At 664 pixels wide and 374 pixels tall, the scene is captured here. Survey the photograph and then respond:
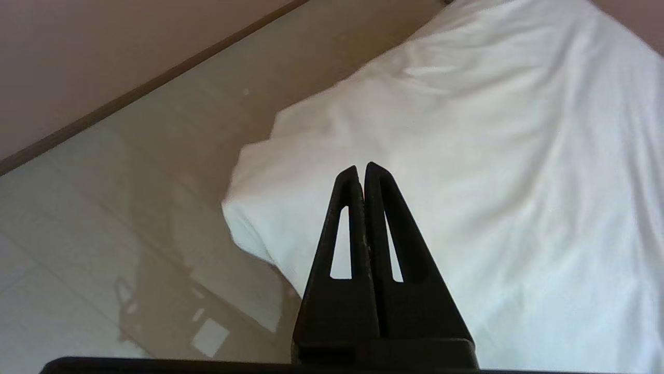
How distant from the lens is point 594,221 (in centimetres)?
65.4

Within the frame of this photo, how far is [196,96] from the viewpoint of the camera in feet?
3.970

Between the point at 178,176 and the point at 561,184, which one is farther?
the point at 178,176

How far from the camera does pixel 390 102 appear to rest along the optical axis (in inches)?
24.85

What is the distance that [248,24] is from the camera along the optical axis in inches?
55.09

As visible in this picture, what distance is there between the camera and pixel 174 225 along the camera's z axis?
98.7cm

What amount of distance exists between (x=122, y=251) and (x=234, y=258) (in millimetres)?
300

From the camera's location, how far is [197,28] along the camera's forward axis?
1.154 m

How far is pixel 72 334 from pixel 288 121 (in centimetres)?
74.7

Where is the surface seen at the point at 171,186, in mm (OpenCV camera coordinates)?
(-500, -14, 1034)

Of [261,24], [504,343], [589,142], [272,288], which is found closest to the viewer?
[504,343]

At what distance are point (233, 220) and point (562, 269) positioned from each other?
0.541 meters

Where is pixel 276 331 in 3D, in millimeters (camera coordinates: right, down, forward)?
(-162, 400, 955)

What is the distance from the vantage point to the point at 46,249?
86.3cm

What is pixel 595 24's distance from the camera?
1.258 metres

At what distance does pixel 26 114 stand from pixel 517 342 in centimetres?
118.9

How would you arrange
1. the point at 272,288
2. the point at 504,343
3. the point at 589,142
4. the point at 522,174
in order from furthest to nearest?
1. the point at 272,288
2. the point at 589,142
3. the point at 522,174
4. the point at 504,343

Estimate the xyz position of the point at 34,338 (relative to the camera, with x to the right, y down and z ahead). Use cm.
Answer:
(-71.0, 35.1, 78.9)

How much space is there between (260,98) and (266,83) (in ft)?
0.274

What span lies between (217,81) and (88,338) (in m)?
0.914

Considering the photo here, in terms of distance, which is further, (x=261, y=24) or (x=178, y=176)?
(x=261, y=24)

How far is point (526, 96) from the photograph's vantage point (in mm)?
815

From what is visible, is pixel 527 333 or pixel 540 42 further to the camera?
pixel 540 42
